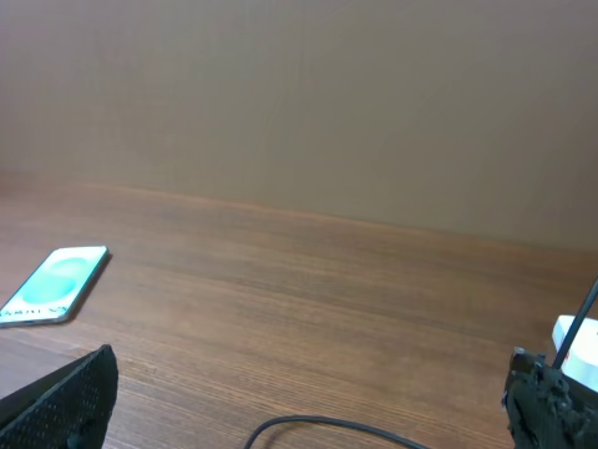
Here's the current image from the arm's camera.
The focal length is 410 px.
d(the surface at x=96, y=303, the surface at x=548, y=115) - 57.7 centimetres
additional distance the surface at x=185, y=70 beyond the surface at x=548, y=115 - 12.9 centimetres
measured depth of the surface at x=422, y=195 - 59.0 centimetres
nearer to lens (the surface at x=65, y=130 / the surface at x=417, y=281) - the surface at x=417, y=281
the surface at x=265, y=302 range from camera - 43.5 centimetres
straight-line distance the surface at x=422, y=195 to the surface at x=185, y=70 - 40.9 centimetres
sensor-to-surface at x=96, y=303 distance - 43.0 centimetres
